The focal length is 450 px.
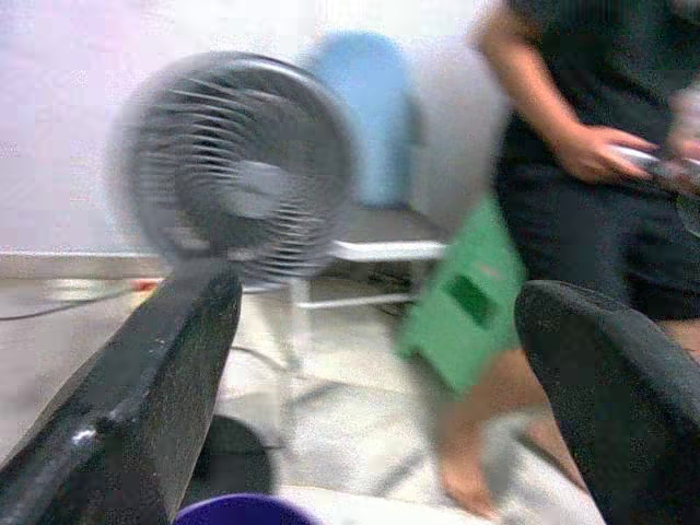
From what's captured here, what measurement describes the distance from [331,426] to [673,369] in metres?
1.01

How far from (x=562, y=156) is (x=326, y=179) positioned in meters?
0.52

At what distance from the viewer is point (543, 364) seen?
0.303ft

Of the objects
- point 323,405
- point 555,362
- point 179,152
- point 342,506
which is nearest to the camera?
point 555,362

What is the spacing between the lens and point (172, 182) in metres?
0.46

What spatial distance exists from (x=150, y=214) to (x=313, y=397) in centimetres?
71.7

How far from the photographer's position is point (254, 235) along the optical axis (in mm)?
511

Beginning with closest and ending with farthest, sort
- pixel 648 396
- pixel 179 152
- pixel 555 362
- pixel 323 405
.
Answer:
pixel 648 396 → pixel 555 362 → pixel 179 152 → pixel 323 405

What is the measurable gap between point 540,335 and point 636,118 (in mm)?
893

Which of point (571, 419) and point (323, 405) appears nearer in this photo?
point (571, 419)

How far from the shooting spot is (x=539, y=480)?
99.8 cm

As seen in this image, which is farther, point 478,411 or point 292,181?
point 478,411

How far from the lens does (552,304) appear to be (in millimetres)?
90

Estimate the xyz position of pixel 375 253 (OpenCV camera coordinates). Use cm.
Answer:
(5.0, -2.0, 101.3)

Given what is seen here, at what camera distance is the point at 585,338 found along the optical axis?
0.255ft

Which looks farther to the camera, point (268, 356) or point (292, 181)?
point (268, 356)

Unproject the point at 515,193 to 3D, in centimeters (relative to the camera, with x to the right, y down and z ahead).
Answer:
(32.8, -14.0, 89.6)

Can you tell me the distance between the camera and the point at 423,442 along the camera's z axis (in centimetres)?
101.9

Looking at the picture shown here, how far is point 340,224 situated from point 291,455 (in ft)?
1.98

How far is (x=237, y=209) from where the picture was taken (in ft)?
1.61

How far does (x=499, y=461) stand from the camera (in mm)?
1019

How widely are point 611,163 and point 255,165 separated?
62.4 centimetres

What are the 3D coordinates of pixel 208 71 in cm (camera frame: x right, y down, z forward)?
(-14.0, -18.4, 42.7)
